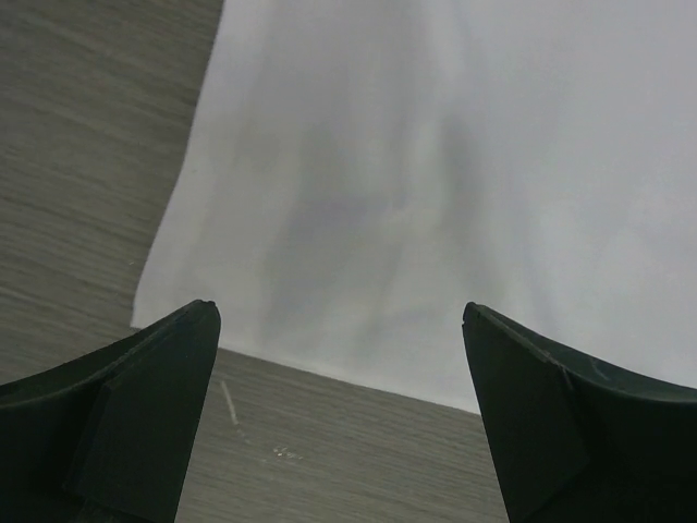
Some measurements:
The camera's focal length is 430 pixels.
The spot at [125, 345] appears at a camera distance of 10.2 centimeters.
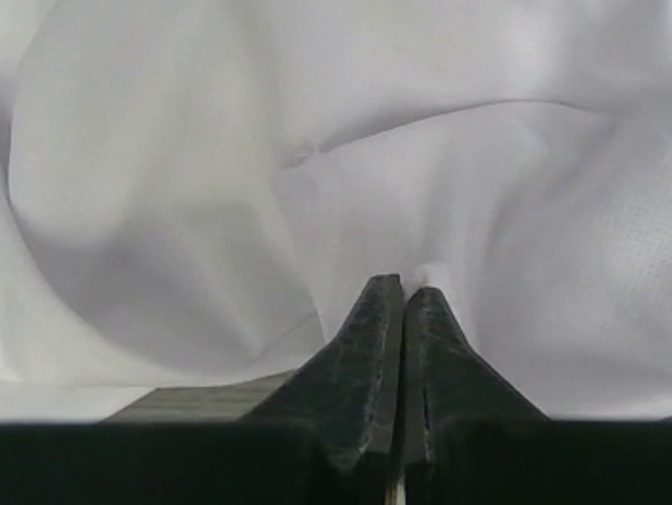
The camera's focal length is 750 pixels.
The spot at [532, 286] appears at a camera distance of 17.6 centimeters.
